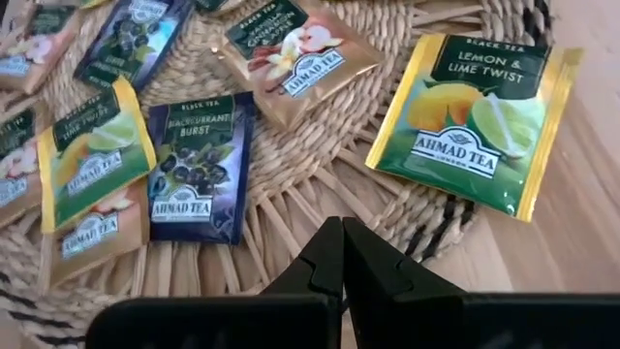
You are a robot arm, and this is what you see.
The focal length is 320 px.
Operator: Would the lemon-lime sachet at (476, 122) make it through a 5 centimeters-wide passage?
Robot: no
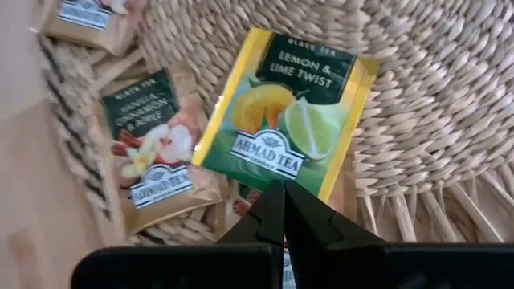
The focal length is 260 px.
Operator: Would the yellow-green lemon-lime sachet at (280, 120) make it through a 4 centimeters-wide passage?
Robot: no
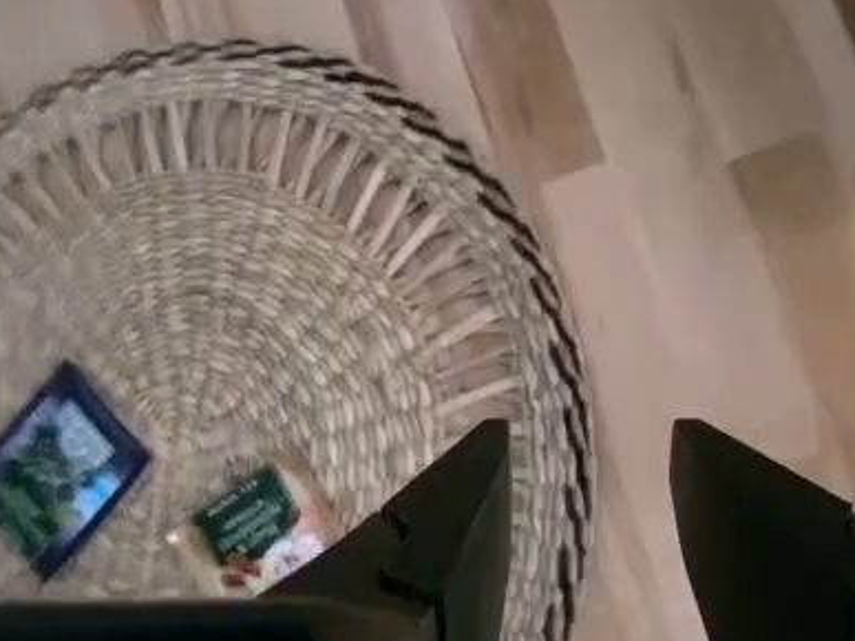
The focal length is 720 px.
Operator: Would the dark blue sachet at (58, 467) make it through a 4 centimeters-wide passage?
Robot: no
